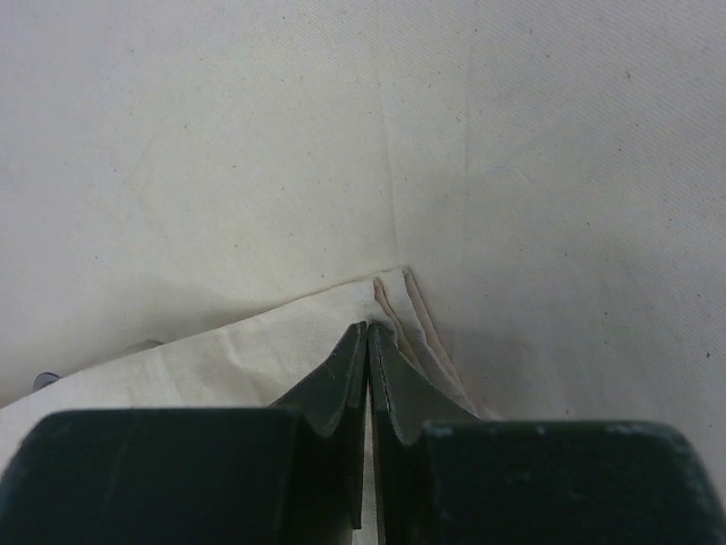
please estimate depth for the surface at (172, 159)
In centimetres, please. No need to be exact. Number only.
16
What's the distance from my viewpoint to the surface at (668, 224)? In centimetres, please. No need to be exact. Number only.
10
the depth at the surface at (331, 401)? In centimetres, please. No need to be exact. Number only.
8
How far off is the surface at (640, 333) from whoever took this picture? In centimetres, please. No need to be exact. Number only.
11
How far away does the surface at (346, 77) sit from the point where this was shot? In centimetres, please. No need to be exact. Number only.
12
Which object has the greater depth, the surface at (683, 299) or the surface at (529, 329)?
surface at (529, 329)
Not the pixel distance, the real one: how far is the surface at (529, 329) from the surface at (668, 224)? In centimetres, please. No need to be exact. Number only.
4
